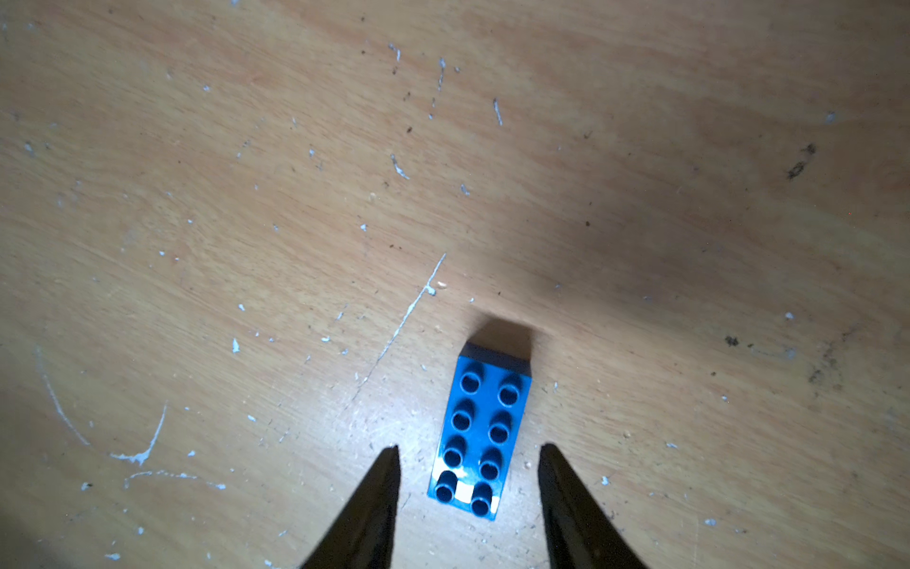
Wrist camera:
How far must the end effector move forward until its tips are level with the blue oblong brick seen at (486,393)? Roughly 3.5 centimetres
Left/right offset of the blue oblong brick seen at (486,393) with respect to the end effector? Right by 1.0 centimetres
